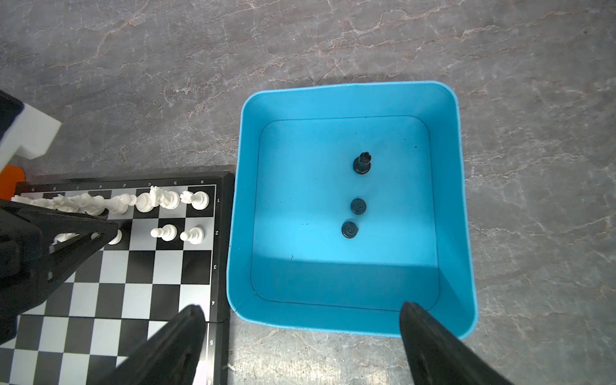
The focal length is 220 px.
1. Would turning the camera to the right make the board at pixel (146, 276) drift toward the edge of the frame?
yes
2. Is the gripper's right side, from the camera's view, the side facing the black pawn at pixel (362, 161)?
yes
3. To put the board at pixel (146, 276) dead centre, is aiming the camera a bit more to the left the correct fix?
yes
